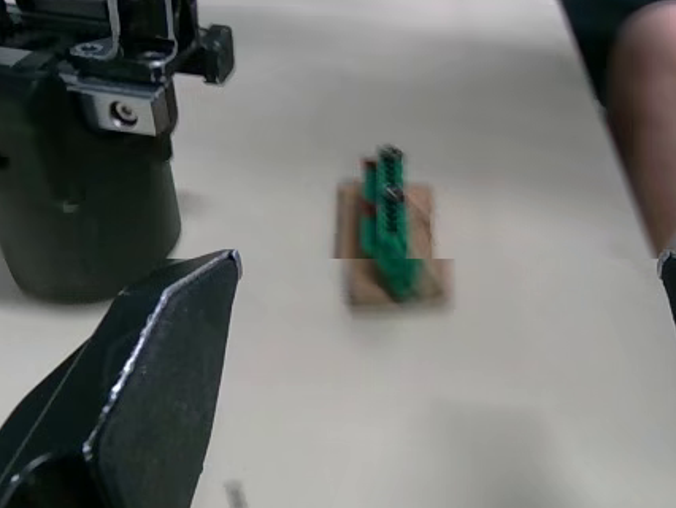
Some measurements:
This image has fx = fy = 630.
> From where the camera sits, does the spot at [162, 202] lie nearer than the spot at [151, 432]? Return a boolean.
false
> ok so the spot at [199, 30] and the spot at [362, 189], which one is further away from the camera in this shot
spot at [362, 189]
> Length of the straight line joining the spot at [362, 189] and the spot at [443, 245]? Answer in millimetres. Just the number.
35
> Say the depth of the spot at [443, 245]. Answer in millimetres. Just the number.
184
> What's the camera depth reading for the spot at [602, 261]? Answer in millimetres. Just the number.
179
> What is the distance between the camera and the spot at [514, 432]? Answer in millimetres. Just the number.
137
